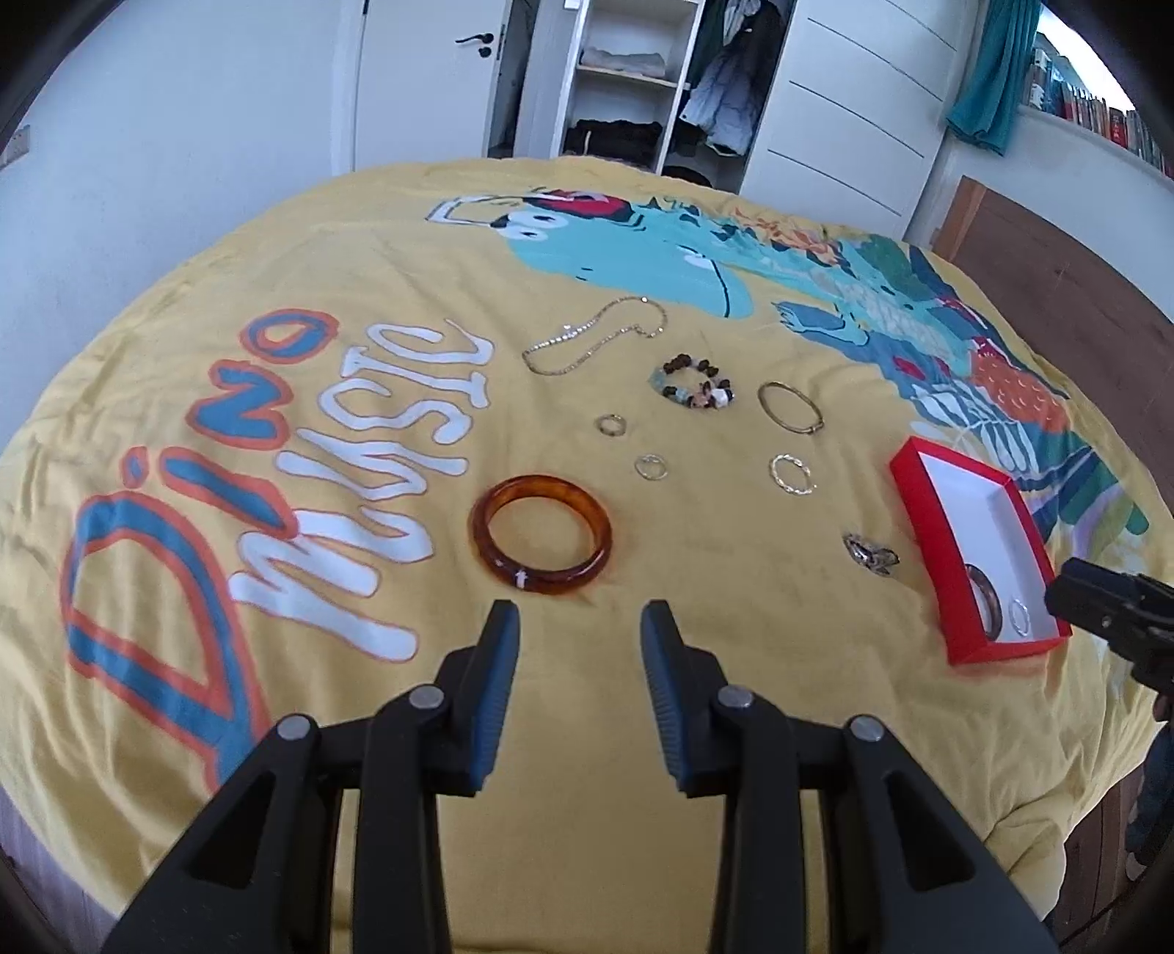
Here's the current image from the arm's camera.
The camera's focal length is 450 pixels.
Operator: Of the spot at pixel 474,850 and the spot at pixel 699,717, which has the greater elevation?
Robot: The spot at pixel 699,717
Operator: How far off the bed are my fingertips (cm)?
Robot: 7.7 cm
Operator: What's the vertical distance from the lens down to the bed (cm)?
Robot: 19.6 cm
